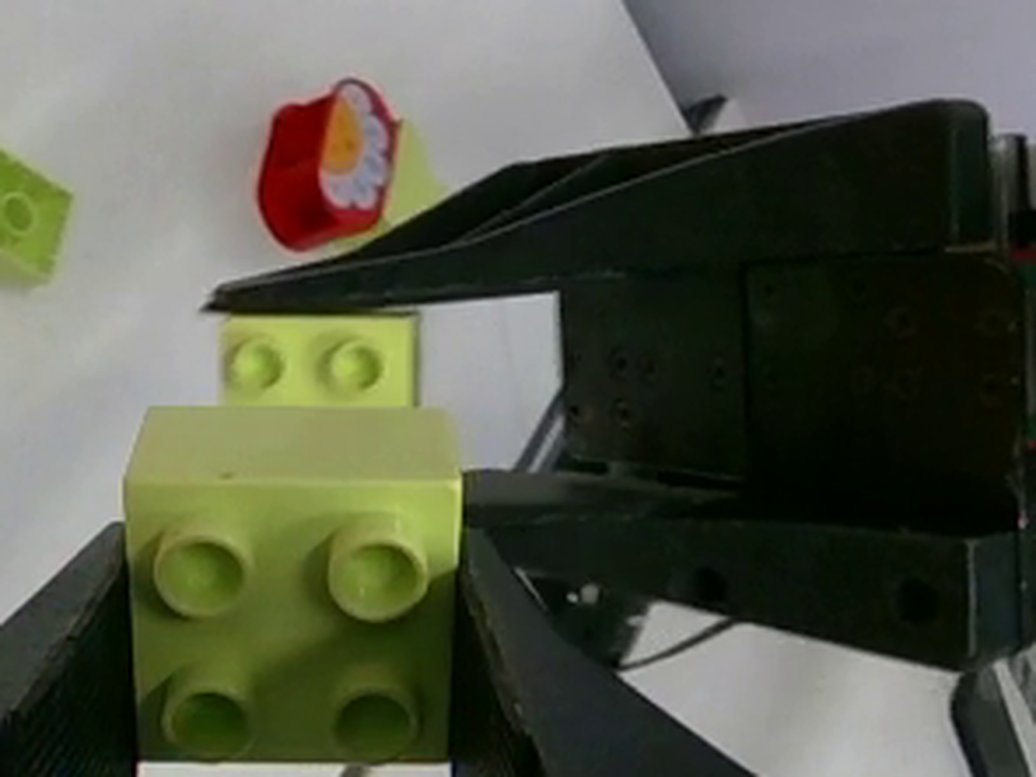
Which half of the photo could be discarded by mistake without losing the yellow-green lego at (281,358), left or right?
Right.
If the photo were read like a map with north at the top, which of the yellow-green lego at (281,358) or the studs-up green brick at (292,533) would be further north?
The yellow-green lego.
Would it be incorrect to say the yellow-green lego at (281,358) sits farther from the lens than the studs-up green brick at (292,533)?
No.
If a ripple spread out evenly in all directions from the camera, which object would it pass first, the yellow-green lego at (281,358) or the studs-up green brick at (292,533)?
The studs-up green brick.
